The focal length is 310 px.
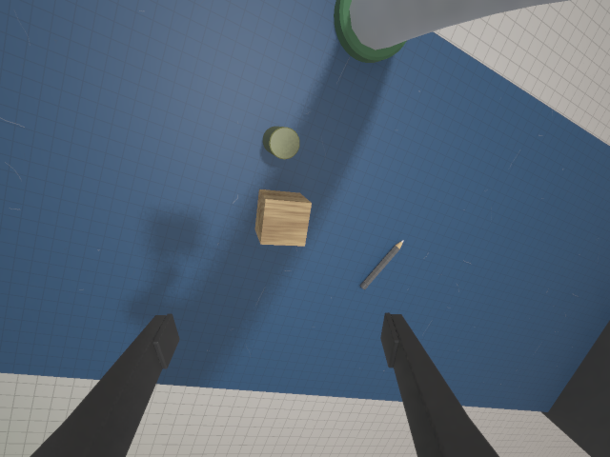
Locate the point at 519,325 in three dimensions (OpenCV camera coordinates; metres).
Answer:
(0.421, 0.190, 0.603)

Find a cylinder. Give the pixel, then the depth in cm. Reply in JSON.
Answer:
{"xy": [281, 142], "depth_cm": 31.7}

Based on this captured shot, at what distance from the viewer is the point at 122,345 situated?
1.297 ft

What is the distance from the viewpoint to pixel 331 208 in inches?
16.22

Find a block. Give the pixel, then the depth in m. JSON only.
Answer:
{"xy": [282, 218], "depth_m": 0.342}

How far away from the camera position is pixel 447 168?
0.442 m

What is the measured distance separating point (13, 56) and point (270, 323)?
0.399m

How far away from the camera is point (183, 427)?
4.452ft

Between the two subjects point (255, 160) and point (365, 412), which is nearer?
point (255, 160)

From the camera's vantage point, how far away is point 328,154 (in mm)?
387

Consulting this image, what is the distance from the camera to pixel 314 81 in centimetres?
35.4

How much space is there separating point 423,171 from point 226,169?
26.9cm

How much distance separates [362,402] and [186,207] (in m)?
1.632

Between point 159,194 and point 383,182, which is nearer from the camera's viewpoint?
point 159,194

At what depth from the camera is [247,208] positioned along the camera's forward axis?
38.1cm

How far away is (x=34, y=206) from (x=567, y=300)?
87.9 centimetres

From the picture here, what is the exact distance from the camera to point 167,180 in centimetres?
34.6

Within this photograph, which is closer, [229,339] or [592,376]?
[229,339]

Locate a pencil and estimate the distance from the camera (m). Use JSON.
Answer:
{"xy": [380, 266], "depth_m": 0.454}

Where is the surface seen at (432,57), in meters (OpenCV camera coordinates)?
(0.159, -0.213, 0.383)
